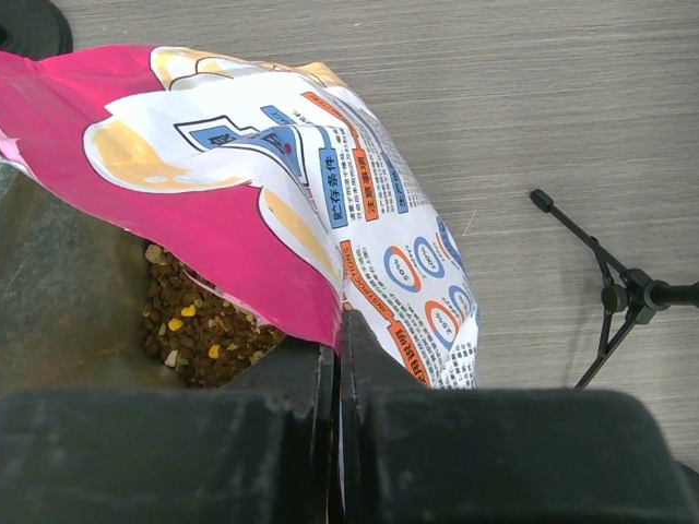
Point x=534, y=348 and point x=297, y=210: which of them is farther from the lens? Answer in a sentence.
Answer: Given point x=534, y=348 and point x=297, y=210, the farther one from the lens is point x=534, y=348.
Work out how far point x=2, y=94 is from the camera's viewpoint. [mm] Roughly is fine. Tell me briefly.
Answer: Point x=2, y=94 appears at a camera distance of 121 mm.
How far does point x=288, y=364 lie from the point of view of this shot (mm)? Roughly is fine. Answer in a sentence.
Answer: The distance between the camera and point x=288, y=364 comes out to 97 mm.
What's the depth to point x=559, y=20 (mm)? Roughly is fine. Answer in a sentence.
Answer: In this image, the depth of point x=559, y=20 is roughly 442 mm.
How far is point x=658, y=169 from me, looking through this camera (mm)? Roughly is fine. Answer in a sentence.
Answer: Relative to the camera, point x=658, y=169 sits at a depth of 428 mm.
